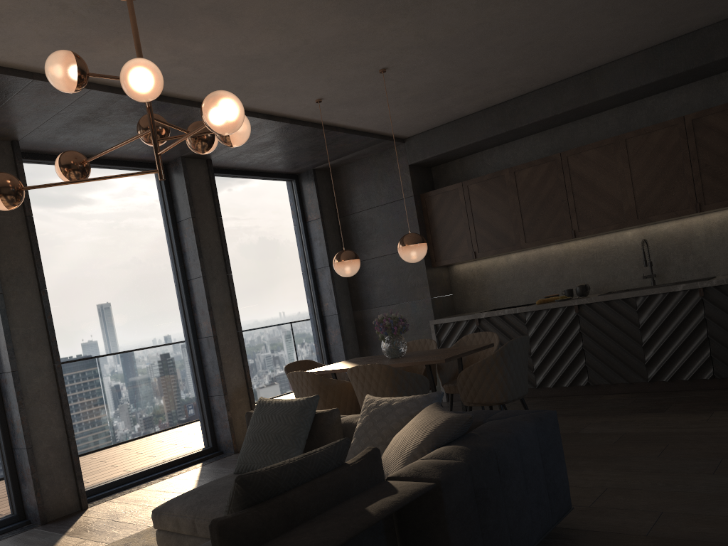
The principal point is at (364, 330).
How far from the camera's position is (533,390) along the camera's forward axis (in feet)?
21.5

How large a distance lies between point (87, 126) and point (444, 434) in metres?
3.95

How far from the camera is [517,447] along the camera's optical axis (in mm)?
2729

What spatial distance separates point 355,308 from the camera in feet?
26.2

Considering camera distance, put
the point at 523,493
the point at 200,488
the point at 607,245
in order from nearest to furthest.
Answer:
the point at 523,493, the point at 200,488, the point at 607,245

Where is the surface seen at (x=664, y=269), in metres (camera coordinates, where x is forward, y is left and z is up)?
(6.14, -2.94, 0.59)

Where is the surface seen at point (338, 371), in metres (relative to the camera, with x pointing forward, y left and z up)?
(5.13, 0.21, -0.33)

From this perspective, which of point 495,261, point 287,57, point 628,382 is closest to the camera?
point 287,57

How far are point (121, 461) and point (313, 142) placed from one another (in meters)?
3.65

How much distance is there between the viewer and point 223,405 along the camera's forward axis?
6.30 meters

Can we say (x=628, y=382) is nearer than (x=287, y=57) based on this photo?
No

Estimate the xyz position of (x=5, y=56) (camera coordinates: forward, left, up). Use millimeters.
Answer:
(3724, 2127, 1625)

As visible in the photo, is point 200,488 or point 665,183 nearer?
point 200,488

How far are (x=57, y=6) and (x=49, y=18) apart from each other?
15 cm

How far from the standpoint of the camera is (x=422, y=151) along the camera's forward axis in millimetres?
7070

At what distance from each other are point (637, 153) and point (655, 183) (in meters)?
0.33

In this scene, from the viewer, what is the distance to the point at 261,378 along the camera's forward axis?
7.07 m

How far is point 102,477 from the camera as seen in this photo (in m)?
5.53

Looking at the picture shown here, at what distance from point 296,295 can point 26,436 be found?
140 inches

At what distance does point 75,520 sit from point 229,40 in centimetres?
365

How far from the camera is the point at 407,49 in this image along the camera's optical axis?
465 centimetres

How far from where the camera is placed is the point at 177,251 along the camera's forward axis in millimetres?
6349

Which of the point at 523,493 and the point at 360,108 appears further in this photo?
the point at 360,108
